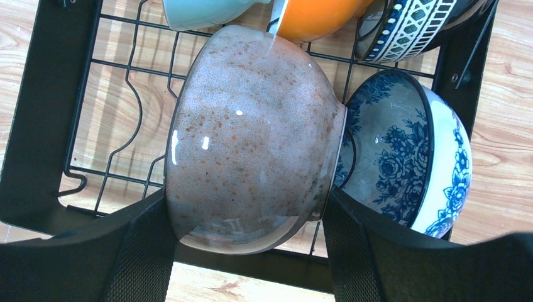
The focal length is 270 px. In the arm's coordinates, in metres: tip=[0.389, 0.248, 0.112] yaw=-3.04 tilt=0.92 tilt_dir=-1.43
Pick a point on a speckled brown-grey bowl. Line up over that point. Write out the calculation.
Speckled brown-grey bowl: pixel (251, 132)
Going straight down, the gripper lands at: (253, 184)
Offset right in the image ≈ 0.004 m
Offset up in the image ≈ 0.023 m
Image right, in the arm's axes = (cos(yaw), sin(yaw)) = (cos(-3.04), sin(-3.04)) = (-0.995, -0.101)
Image up, in the arm's axes = (-sin(yaw), cos(yaw)) = (0.101, -0.995)
Move = offset right × image right + offset up × image up = 0.004 × (-0.995, -0.101) + 0.023 × (0.101, -0.995) = (-0.002, -0.023) m
Goal = tip + move = (0.389, 0.248) + (-0.002, -0.023) = (0.387, 0.225) m
Length of the move = √((-0.002)² + (-0.023)²) = 0.023 m
Lined up to begin with (within 0.02 m)? 0.023 ≥ 0.02, so no
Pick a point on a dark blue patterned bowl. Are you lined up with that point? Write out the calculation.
Dark blue patterned bowl: pixel (415, 22)
Going straight down, the gripper lands at: (253, 184)
Offset right in the image ≈ 0.087 m
Offset up in the image ≈ 0.087 m
Image right, in the arm's axes = (cos(yaw), sin(yaw)) = (cos(-3.04), sin(-3.04)) = (-0.995, -0.101)
Image up, in the arm's axes = (-sin(yaw), cos(yaw)) = (0.101, -0.995)
Move = offset right × image right + offset up × image up = 0.087 × (-0.995, -0.101) + 0.087 × (0.101, -0.995) = (-0.078, -0.095) m
Goal = tip + move = (0.389, 0.248) + (-0.078, -0.095) = (0.311, 0.153) m
Length of the move = √((-0.078)² + (-0.095)²) = 0.123 m
Lined up (within 0.02 m)? 0.123 ≥ 0.02, so no
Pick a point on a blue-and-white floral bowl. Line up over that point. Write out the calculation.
Blue-and-white floral bowl: pixel (402, 157)
Going straight down, the gripper lands at: (253, 184)
Offset right in the image ≈ 0.102 m
Offset up in the image ≈ 0.016 m
Image right, in the arm's axes = (cos(yaw), sin(yaw)) = (cos(-3.04), sin(-3.04)) = (-0.995, -0.101)
Image up, in the arm's axes = (-sin(yaw), cos(yaw)) = (0.101, -0.995)
Move = offset right × image right + offset up × image up = 0.102 × (-0.995, -0.101) + 0.016 × (0.101, -0.995) = (-0.100, -0.026) m
Goal = tip + move = (0.389, 0.248) + (-0.100, -0.026) = (0.289, 0.222) m
Length of the move = √((-0.100)² + (-0.026)²) = 0.103 m
Lined up to begin with (within 0.02 m)? 0.103 ≥ 0.02, so no
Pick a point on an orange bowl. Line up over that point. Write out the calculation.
Orange bowl: pixel (320, 16)
Going straight down, the gripper lands at: (253, 184)
Offset right in the image ≈ 0.038 m
Offset up in the image ≈ 0.097 m
Image right, in the arm's axes = (cos(yaw), sin(yaw)) = (cos(-3.04), sin(-3.04)) = (-0.995, -0.101)
Image up, in the arm's axes = (-sin(yaw), cos(yaw)) = (0.101, -0.995)
Move = offset right × image right + offset up × image up = 0.038 × (-0.995, -0.101) + 0.097 × (0.101, -0.995) = (-0.028, -0.100) m
Goal = tip + move = (0.389, 0.248) + (-0.028, -0.100) = (0.361, 0.148) m
Length of the move = √((-0.028)² + (-0.100)²) = 0.104 m
Lined up to begin with (within 0.02 m)? 0.104 ≥ 0.02, so no
